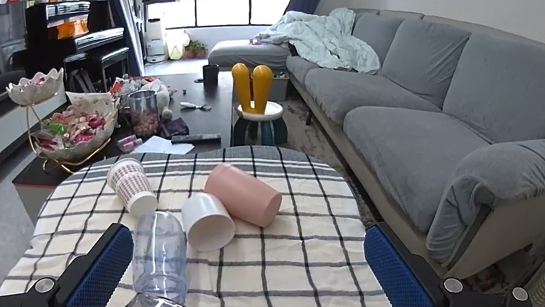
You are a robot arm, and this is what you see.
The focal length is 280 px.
estimated depth of the white cup at column 207, row 221	14.1 inches
gripper opening for the white cup at column 207, row 221	2.5 inches
the white cup at column 207, row 221 distance from the brown-patterned paper cup at column 126, row 178	6.8 inches
